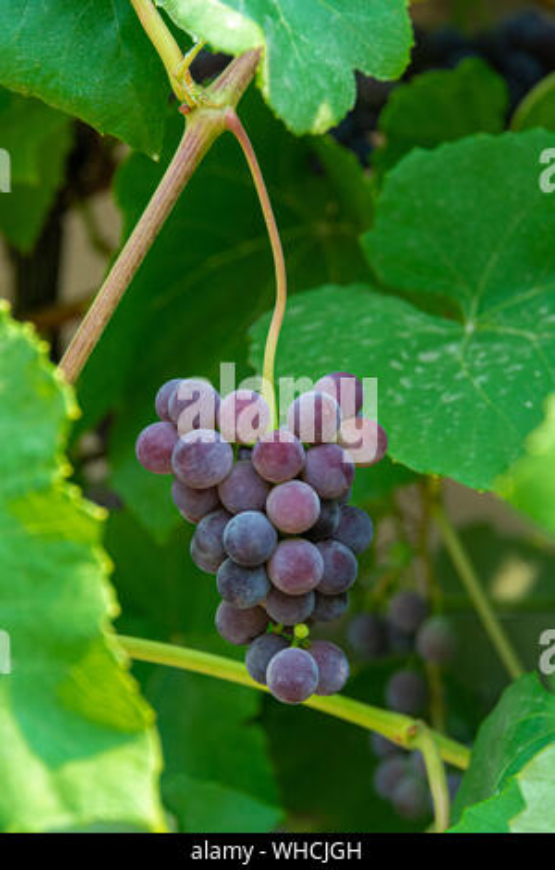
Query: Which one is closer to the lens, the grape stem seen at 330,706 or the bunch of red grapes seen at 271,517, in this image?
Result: In the depth comparison of the grape stem seen at 330,706 and the bunch of red grapes seen at 271,517, the closer one is the bunch of red grapes.
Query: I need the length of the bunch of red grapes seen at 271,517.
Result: The true length of the bunch of red grapes seen at 271,517, not its pixel size, is 0.093 meters.
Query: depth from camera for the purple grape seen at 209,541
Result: The range from the camera to the purple grape seen at 209,541 is 0.497 meters.
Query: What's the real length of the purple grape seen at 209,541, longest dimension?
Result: The estimated length of the purple grape seen at 209,541 is 0.019 meters.
